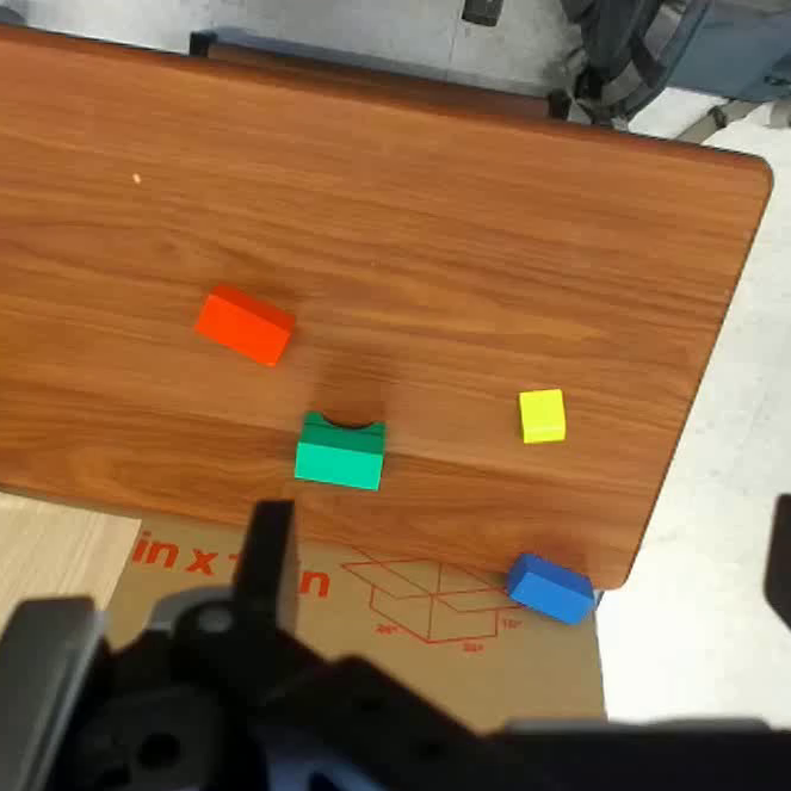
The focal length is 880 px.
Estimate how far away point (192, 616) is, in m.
0.11
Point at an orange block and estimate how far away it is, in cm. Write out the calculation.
Pixel: (243, 323)
Endpoints: (204, 303), (285, 343)
Span in pixels = sqrt((285 - 204)**2 + (343 - 303)**2) = 90 px
Actual span ~ 6.2 cm
Depth = focal length * actual span / span in pixels = 880 * 6.2 / 90 = 60.6 cm
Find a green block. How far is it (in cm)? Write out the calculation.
Pixel: (339, 455)
Endpoints: (299, 444), (383, 457)
Span in pixels = sqrt((383 - 299)**2 + (457 - 444)**2) = 85 px
Actual span ~ 5.9 cm
Depth = focal length * actual span / span in pixels = 880 * 5.9 / 85 = 61.1 cm
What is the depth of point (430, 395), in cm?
63.9
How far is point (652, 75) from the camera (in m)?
0.92
